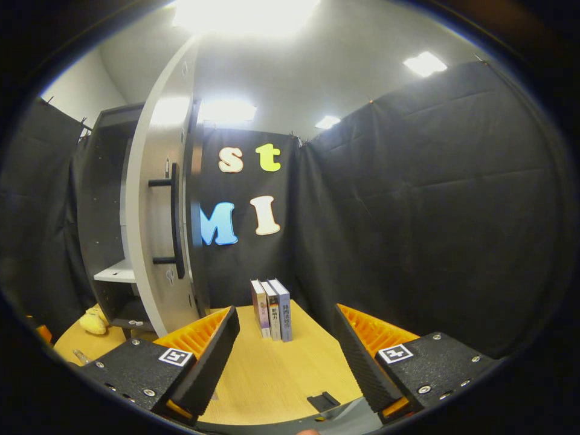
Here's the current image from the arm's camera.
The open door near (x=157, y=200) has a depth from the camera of 20 cm.
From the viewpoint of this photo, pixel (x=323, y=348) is 52 cm away.
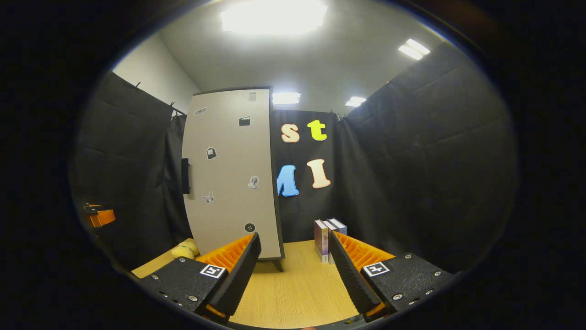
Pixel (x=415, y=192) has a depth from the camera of 62 cm.
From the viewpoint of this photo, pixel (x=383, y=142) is 90 cm away.
